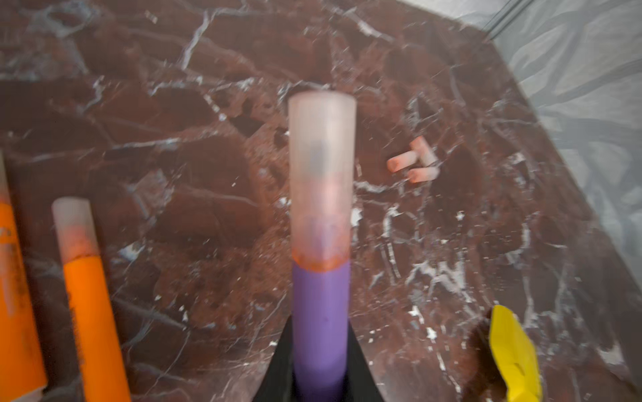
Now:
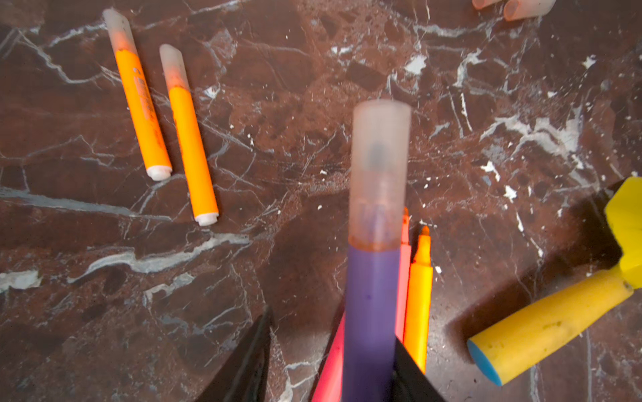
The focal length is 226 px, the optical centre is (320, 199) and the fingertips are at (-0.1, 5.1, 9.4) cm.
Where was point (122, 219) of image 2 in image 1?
out of view
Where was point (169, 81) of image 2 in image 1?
[67, 250]
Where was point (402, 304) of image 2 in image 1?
out of view
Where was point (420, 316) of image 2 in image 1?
out of view
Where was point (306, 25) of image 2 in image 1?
[254, 174]
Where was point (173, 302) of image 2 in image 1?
out of view
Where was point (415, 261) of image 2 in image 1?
out of view
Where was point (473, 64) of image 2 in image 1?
[394, 217]
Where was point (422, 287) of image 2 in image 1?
out of view
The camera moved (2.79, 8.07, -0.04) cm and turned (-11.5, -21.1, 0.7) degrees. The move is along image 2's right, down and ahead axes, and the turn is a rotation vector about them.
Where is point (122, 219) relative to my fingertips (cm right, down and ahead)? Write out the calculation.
Match in image 1: out of view, so can't triangulate
Depth by eye: about 16.5 cm
Right of the camera = (x - centre x) * depth / focal length = (122 - 320) * 16.5 / 226 = -14.5 cm
Down from the camera = (y - centre y) * depth / focal length = (219 - 199) * 16.5 / 226 = 1.5 cm
From the fingertips = (right, down, depth) - fingertips = (-14.5, 1.5, 16.5) - (-0.1, 5.1, 9.4) = (-14.4, -3.6, 7.1) cm
Would closing now pinch that exact spot? no
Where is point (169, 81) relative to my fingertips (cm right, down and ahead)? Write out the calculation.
Match in image 1: (67, 250)
Lens distortion: small, but non-square pixels can throw off triangulation
Depth by eye: about 17.1 cm
Right of the camera: about -11.4 cm
Down from the camera: about -8.4 cm
From the fingertips = (right, down, depth) - fingertips = (-11.4, -8.4, 17.1) - (-0.1, 5.1, 9.4) = (-11.3, -13.5, 7.7) cm
Would closing now pinch that exact spot? no
